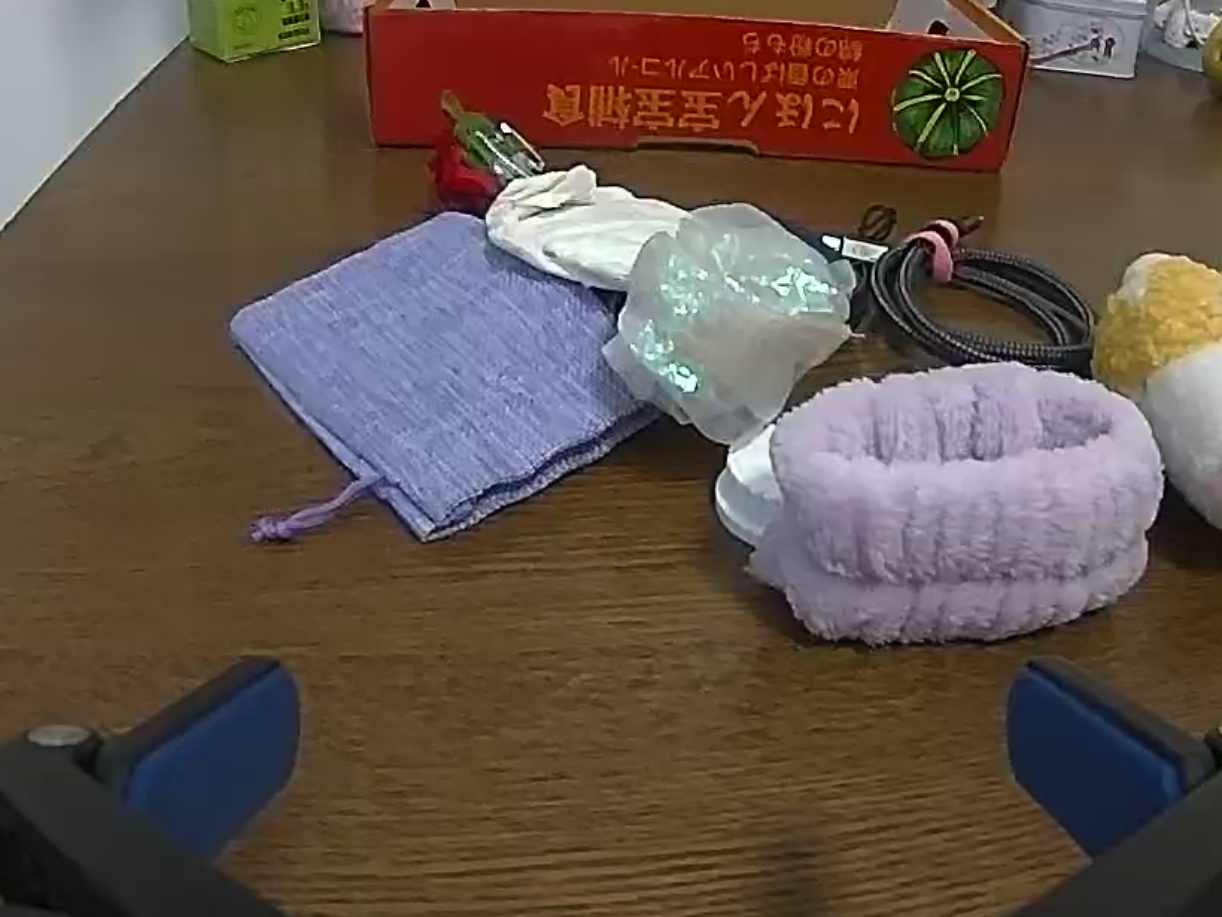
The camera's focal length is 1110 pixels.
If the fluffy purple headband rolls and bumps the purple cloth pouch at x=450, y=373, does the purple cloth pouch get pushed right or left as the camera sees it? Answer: Left
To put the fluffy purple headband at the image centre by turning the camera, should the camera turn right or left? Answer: Right
